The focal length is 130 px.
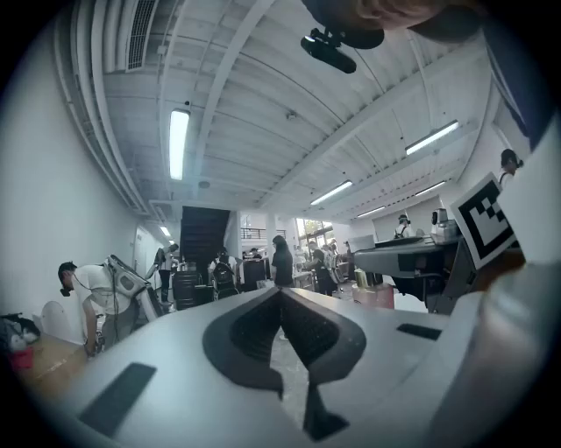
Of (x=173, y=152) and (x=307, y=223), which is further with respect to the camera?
(x=307, y=223)

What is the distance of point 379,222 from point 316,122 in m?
5.549

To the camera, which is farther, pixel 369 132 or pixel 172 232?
pixel 172 232

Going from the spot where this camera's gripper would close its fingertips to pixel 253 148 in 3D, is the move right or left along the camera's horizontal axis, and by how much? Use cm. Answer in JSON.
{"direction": "left", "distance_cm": 42.7}

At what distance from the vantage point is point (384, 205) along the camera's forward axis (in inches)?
173.59

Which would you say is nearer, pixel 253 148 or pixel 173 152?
pixel 173 152

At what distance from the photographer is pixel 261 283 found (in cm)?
291.3

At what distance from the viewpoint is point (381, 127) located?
1580mm

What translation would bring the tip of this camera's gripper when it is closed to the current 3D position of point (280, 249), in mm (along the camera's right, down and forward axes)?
(-5, 351, 1866)

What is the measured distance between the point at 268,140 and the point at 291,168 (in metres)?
0.834

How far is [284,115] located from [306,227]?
4515mm

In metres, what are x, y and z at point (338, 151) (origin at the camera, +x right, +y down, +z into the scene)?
(1.099, -1.337, 2.177)

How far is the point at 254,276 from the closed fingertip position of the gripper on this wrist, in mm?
3529

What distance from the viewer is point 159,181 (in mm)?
2066

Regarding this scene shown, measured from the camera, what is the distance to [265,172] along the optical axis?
2589 mm

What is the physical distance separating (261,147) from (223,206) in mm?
1852

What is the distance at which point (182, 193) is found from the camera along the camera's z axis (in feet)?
8.683

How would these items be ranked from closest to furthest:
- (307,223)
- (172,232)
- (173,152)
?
(173,152)
(172,232)
(307,223)

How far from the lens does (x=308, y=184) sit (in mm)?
3167

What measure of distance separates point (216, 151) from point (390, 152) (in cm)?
341.0

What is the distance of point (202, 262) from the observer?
3893 mm

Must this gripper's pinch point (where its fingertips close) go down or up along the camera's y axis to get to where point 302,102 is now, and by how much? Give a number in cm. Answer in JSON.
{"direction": "up", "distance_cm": 155.8}

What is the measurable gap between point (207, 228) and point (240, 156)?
289.9cm

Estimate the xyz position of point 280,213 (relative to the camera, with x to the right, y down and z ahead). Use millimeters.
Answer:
(7, -293, 4145)

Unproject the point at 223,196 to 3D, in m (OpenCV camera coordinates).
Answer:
(-1.452, -0.688, 3.203)

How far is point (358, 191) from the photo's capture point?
3.322 meters

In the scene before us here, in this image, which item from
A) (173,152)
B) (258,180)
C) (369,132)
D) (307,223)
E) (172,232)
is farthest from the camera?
(307,223)
